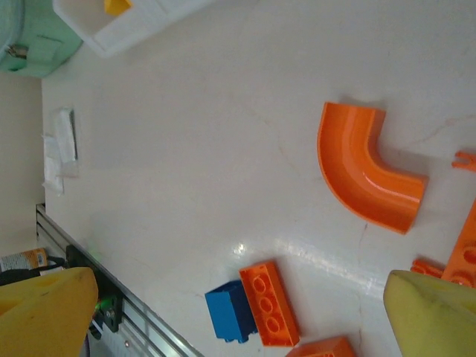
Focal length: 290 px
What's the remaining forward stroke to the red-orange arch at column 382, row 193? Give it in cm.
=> 8.0 cm more.
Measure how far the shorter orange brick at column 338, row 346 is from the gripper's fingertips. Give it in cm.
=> About 14.0 cm from the shorter orange brick at column 338, row 346.
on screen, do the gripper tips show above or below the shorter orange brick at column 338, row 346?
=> In the photo, the gripper tips are above the shorter orange brick at column 338, row 346.
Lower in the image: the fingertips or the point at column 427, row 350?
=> In the image, the point at column 427, row 350 appears lower than the fingertips.
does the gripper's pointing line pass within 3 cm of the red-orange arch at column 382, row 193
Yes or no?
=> no
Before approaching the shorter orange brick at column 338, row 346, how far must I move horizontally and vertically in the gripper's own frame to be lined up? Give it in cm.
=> In the end effector's frame, pointing the fingers straight at the shorter orange brick at column 338, row 346 calls for a shift of 6.5 cm right and 11.2 cm down.
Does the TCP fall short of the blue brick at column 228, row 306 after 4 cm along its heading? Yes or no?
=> yes
